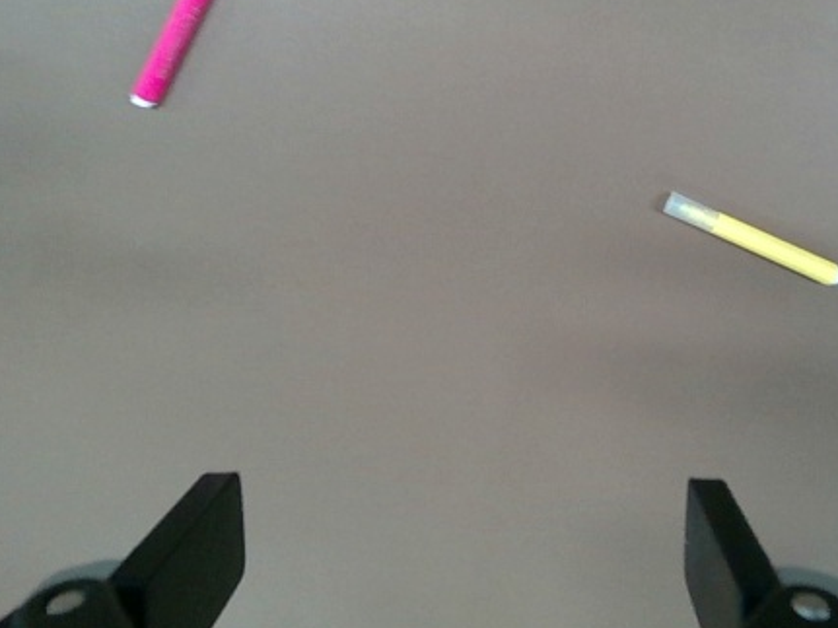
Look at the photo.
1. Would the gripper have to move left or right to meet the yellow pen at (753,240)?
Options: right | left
right
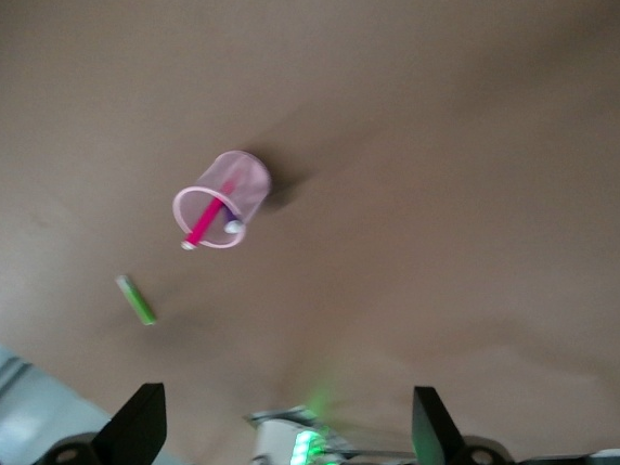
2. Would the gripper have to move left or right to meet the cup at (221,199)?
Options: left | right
left
